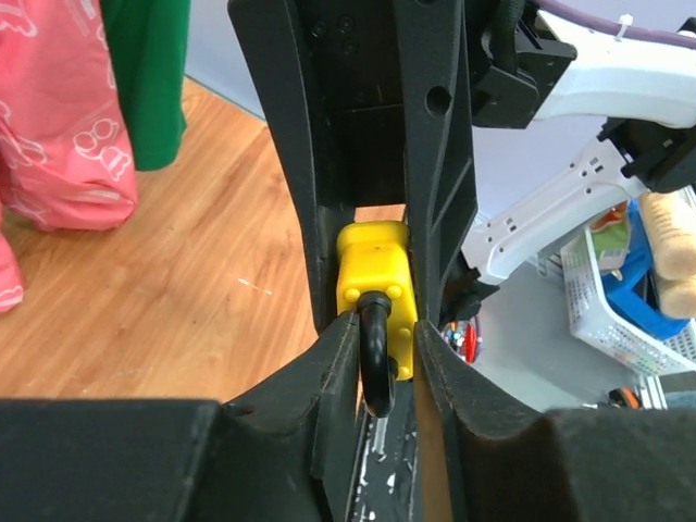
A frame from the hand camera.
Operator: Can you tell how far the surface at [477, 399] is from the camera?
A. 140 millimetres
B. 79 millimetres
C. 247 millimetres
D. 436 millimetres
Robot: B. 79 millimetres
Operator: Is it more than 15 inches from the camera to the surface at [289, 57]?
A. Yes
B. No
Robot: B. No
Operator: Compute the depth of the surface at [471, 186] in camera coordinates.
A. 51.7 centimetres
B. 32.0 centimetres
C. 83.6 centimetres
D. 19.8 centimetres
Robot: D. 19.8 centimetres
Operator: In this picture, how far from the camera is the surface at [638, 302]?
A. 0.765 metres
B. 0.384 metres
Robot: A. 0.765 metres
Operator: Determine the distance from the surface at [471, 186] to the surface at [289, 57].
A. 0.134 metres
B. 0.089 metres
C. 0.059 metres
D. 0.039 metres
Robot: B. 0.089 metres
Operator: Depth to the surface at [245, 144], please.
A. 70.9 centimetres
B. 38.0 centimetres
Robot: A. 70.9 centimetres
